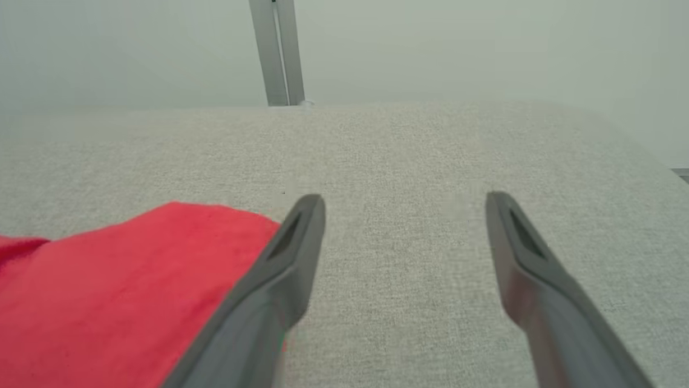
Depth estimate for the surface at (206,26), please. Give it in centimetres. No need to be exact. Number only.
67
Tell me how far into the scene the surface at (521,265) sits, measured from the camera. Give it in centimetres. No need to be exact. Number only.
8
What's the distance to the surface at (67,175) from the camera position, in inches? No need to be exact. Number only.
14
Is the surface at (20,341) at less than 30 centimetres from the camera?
yes
